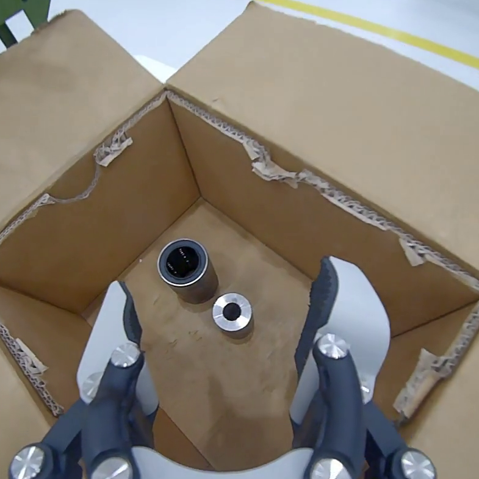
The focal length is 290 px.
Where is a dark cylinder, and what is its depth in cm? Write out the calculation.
Location: (183, 264)
Opposite edges: (172, 287), (207, 254)
Size in the image = √((207 − 172)² + (287 − 254)²) = 48 px
Actual size ≈ 4.6 cm
Depth = focal length × actual size ÷ size in the image = 290 × 4.6 ÷ 48 = 27.8 cm
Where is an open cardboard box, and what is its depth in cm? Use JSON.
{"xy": [354, 129], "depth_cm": 19.9}
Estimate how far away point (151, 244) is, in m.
0.375
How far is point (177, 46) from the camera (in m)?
1.636
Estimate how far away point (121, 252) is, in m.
0.341
